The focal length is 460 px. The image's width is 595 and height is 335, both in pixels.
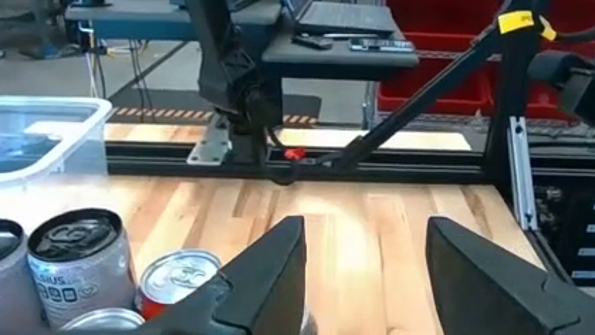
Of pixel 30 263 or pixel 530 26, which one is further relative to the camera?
pixel 530 26

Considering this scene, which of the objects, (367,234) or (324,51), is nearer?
(367,234)

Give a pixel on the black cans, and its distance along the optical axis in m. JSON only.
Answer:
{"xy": [81, 267], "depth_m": 0.279}

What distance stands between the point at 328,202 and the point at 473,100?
6.947 ft

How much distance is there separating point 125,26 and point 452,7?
194.6cm

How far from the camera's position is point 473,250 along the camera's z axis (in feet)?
0.28

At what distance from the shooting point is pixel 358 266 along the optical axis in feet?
1.64

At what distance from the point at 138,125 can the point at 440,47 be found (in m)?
2.01

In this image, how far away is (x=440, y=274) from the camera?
0.09 meters

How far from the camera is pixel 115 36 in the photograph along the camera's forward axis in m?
1.06

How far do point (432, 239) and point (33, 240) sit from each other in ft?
0.89

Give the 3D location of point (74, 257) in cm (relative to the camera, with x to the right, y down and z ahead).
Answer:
(-13.1, 5.3, 28.0)

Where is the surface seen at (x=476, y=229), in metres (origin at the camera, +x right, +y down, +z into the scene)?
(0.222, 0.077, 0.560)

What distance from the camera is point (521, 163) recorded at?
58.6cm

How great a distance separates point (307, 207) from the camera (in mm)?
603

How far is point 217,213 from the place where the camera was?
59.0 centimetres

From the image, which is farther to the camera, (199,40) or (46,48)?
(46,48)

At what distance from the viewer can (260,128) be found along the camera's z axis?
65.4cm

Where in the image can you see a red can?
(182, 286)
